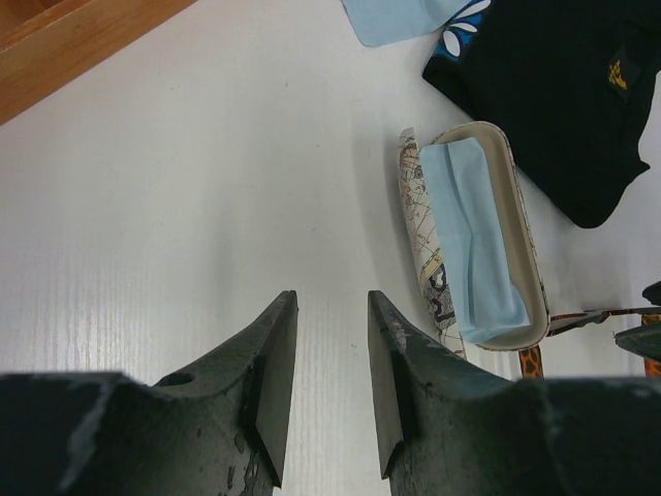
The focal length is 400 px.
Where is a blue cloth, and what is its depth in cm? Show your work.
Location: (490, 309)
Endpoints: (445, 144), (497, 335)
Span in pixels = √((497 - 445)² + (335 - 144)²) = 198 px
True span ≈ 13.7 cm
Depth = focal length × true span / span in pixels = 400 × 13.7 / 198 = 27.7 cm
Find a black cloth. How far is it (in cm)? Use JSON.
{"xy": [556, 71], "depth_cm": 33.5}
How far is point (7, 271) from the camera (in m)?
0.20
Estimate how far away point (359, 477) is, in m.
0.26
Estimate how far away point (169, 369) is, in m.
0.23
